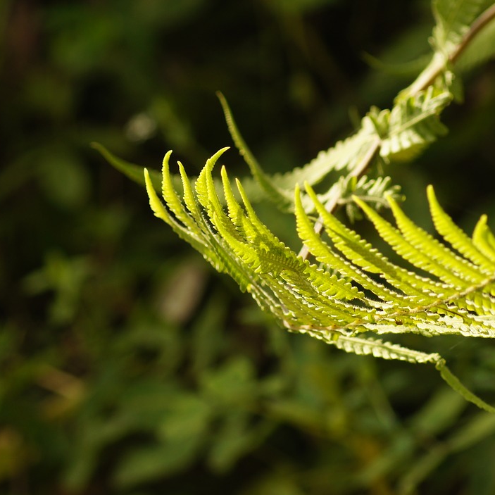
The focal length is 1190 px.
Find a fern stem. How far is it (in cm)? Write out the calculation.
Location: (339, 191)
Edges: (298, 255), (379, 139)
Size in pixels = sqrt((379 - 298)^2 + (255 - 139)^2) = 141 px
Real size ≈ 3.5 cm
Depth = focal length * real size / size in pixels = 1190 * 3.5 / 141 = 29.5 cm
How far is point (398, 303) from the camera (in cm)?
24.7
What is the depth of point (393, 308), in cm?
25.0
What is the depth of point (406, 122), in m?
0.294
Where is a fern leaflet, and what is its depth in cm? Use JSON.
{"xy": [394, 282], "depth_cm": 24.5}
